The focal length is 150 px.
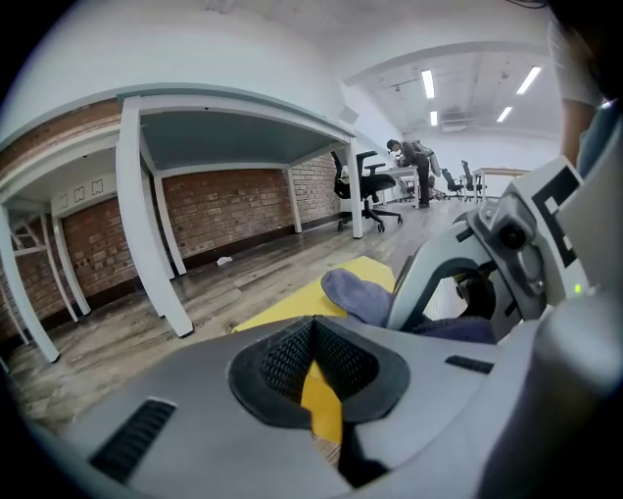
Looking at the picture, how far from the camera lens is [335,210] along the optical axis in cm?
209.1

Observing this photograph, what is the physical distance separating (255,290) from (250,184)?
3.265 ft

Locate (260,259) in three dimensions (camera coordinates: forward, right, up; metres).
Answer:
(0.959, -0.342, -0.066)

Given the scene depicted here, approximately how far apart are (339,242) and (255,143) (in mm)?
843

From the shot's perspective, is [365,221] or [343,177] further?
[365,221]

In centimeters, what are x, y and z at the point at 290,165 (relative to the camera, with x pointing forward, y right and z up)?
(133.0, -20.8, 82.9)

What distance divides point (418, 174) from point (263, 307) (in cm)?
320.6

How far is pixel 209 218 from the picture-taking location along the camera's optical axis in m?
0.98

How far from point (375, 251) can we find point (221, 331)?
30.96 inches

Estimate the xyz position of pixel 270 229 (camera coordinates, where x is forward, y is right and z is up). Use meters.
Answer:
(1.383, -0.389, 0.187)

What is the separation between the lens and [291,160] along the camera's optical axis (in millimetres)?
1255

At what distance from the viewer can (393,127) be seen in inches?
136.10

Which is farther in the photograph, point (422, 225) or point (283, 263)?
point (422, 225)

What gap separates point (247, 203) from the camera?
3.905ft

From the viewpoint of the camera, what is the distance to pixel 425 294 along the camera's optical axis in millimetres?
88

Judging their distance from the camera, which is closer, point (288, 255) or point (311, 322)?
point (311, 322)

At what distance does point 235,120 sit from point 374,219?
1195mm

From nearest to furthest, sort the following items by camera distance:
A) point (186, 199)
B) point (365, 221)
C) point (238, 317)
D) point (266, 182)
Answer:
point (238, 317), point (186, 199), point (266, 182), point (365, 221)

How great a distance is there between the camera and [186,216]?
2.835 feet

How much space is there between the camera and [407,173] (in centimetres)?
236.1

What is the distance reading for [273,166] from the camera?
1.25 meters

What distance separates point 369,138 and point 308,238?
267.0 centimetres

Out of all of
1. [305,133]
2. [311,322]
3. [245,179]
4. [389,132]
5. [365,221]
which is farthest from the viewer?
[389,132]
